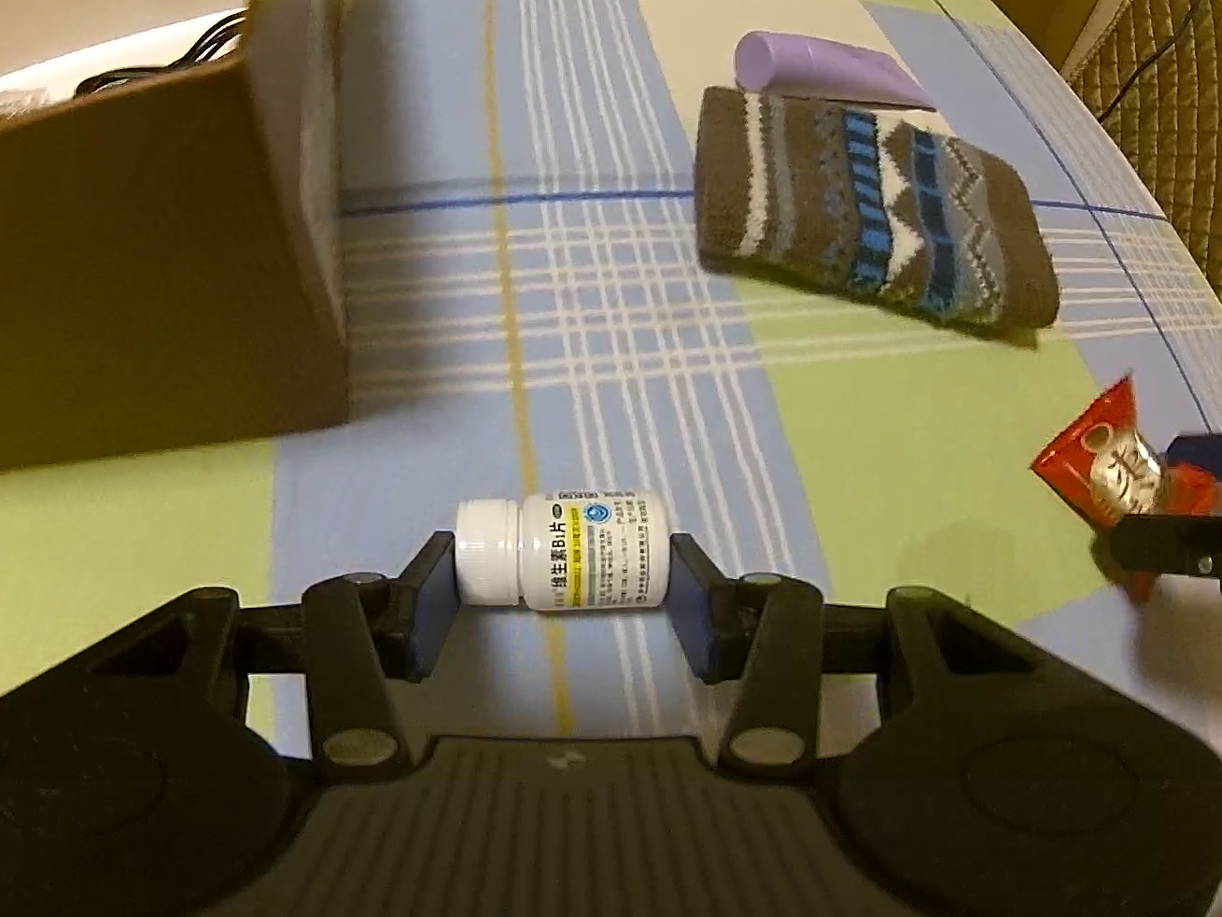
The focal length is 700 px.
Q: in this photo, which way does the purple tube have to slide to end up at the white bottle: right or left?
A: Left.
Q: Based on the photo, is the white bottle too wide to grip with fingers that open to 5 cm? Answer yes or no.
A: No.
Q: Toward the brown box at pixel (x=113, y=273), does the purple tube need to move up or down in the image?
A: Down.
